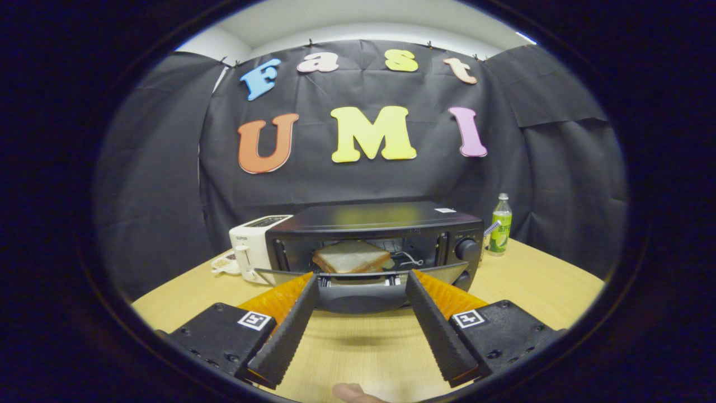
Comparing how far the small dish @ (223, 263) and the white pop-up toaster @ (251, 240) are from the camera, the farther is the small dish.
From the viewpoint of this photo, the spot at pixel (510, 235) is 29.1 inches away.
Of the spot at pixel (491, 202) and the black toaster oven @ (375, 224), the one with the larger depth is the spot at pixel (491, 202).
The camera is separated from the spot at pixel (418, 107) by 28.7 inches.
